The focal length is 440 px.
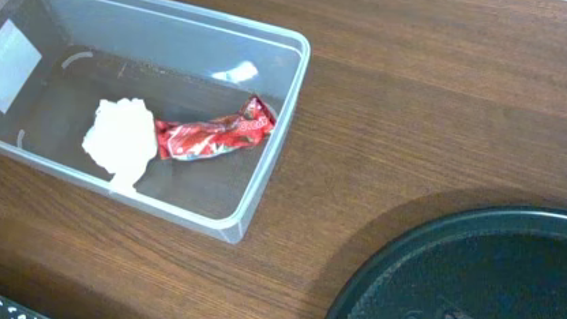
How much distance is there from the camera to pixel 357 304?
382mm

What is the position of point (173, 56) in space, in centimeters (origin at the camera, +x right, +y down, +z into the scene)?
(-11.9, -11.1, 47.4)

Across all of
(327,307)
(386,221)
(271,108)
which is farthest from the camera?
(271,108)

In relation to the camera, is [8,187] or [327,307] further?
[8,187]

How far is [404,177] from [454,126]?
0.077 m

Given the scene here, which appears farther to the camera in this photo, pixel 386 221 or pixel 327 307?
pixel 386 221

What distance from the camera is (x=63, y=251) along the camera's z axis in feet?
1.337

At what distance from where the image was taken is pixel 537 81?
484 millimetres

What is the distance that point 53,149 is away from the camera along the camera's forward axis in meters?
0.455

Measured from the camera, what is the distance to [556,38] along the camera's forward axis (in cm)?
50.6

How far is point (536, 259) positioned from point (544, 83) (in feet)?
0.617

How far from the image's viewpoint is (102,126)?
433mm

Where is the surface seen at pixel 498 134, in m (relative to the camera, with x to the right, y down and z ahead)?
(0.206, -0.024, 0.458)

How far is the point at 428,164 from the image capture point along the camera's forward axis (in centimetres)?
44.5

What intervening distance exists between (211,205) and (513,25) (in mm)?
377

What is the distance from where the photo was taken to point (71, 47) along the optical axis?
20.04 inches

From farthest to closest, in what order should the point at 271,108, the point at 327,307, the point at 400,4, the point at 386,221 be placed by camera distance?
the point at 400,4 > the point at 271,108 > the point at 386,221 > the point at 327,307

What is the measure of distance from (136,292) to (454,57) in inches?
15.89

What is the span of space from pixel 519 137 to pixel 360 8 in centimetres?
21.9

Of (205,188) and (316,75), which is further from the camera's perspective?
(316,75)

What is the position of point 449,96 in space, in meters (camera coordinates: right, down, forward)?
(0.167, -0.064, 0.479)

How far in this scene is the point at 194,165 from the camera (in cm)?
44.2

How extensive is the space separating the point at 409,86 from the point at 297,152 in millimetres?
138
